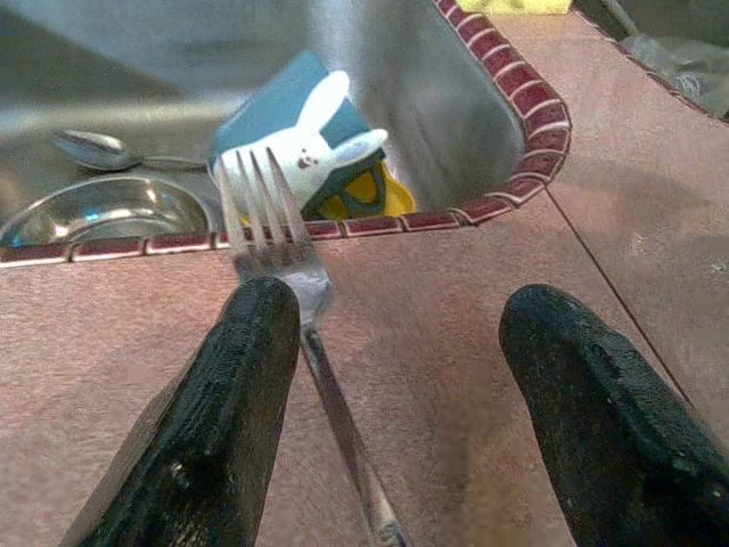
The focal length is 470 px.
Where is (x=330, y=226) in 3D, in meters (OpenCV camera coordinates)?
(-0.012, -0.015, 0.150)

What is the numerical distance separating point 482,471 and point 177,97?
0.430 meters

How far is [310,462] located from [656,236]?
0.137m

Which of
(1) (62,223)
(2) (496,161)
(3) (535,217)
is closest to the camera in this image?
(3) (535,217)

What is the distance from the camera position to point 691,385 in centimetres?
12.2

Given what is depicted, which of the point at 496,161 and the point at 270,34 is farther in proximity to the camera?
the point at 270,34

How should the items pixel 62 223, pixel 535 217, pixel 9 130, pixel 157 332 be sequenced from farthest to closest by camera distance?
pixel 9 130 > pixel 62 223 > pixel 535 217 > pixel 157 332

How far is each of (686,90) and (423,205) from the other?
307 millimetres

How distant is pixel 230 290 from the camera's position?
131 mm

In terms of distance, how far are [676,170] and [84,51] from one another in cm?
43.5

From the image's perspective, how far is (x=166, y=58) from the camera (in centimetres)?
39.9

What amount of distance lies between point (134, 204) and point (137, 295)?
27.7cm

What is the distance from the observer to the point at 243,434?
0.065 m

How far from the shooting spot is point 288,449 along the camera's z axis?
0.343 feet

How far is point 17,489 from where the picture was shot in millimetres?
96

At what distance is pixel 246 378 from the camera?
0.070m

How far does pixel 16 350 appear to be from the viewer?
0.115 m

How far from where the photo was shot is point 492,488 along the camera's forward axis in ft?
0.336

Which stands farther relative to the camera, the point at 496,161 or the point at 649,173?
the point at 496,161

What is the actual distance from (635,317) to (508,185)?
0.214 ft

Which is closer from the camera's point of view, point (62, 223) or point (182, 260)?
point (182, 260)

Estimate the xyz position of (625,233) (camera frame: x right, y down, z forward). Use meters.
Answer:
(0.089, -0.013, 0.158)

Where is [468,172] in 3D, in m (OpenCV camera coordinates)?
(0.061, -0.059, 0.277)
